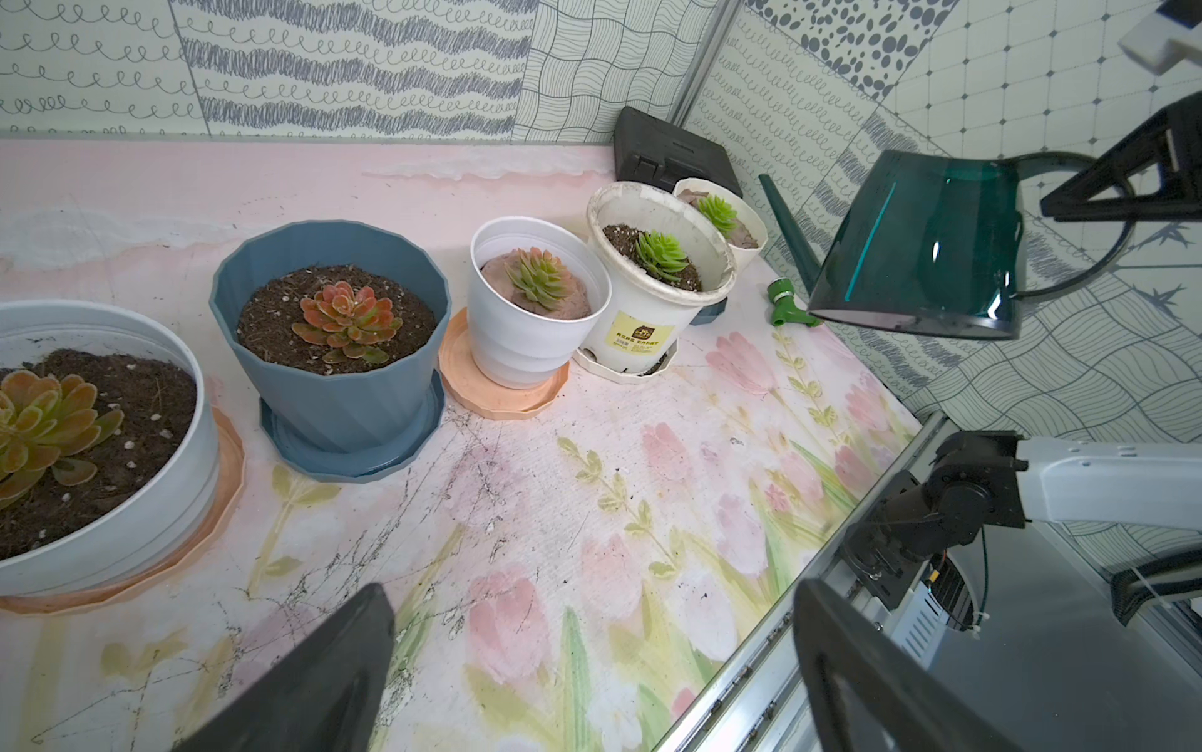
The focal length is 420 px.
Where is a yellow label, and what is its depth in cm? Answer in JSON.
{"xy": [636, 338], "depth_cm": 44.4}
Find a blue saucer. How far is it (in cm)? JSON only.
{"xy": [365, 465], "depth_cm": 33.7}
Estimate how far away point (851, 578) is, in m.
0.449
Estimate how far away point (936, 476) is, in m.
0.409
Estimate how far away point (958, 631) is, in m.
0.450
